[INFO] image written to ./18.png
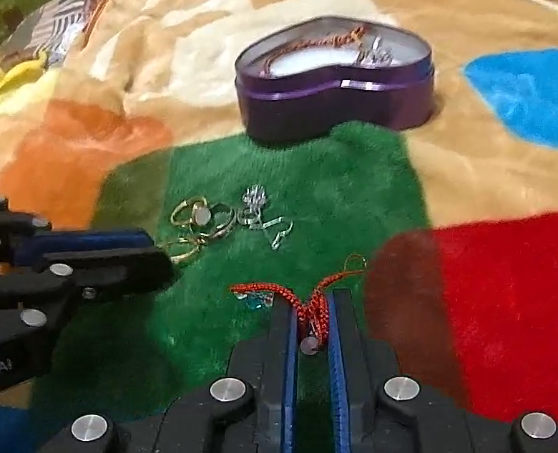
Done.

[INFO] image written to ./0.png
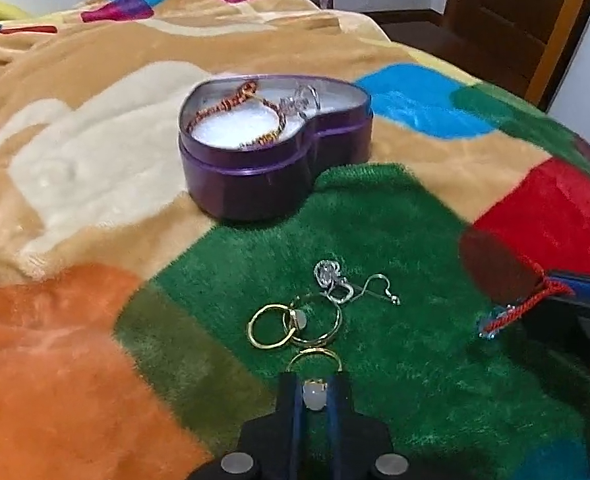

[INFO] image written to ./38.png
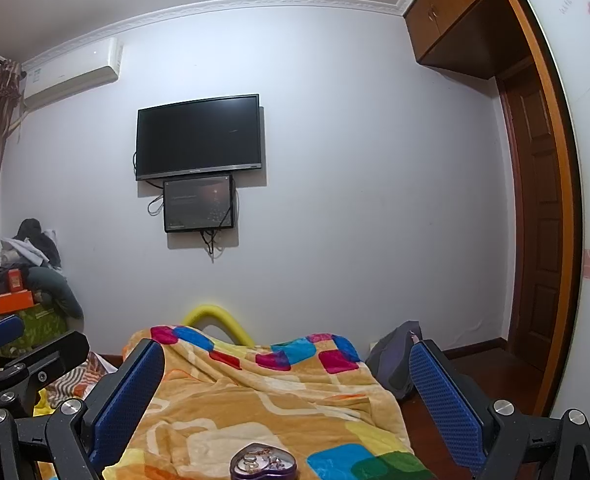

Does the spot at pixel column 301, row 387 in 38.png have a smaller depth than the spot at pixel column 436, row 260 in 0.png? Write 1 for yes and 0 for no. 0
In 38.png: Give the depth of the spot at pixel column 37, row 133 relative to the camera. 1488 millimetres
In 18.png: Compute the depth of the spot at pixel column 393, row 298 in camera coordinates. 146 millimetres
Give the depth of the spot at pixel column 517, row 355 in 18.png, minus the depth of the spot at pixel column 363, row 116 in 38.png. -1551 millimetres
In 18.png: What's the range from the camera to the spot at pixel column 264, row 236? 177 millimetres
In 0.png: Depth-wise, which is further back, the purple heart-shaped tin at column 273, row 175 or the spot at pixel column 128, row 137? the spot at pixel column 128, row 137
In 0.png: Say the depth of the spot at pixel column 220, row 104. 224 millimetres
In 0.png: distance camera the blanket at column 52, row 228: 181 millimetres
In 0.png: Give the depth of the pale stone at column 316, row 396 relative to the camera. 115 millimetres
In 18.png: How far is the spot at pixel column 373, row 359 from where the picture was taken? 91 millimetres
